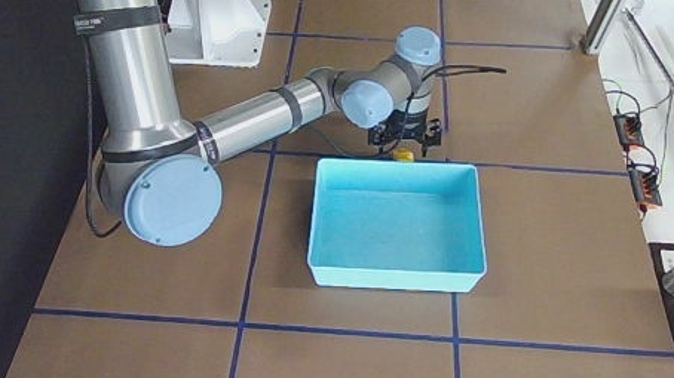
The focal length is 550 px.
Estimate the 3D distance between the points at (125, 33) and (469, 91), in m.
0.94
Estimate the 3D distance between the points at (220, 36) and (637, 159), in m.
1.10
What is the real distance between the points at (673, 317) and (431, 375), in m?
0.49
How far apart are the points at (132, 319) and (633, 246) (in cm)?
99.8
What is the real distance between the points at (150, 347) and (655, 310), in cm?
94.5
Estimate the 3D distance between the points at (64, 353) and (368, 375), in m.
0.55
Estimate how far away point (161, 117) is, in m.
0.65
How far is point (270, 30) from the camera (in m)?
1.49
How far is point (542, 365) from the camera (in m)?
0.98
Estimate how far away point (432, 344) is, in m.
1.00
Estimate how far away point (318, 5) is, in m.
1.56
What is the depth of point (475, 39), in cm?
147.3
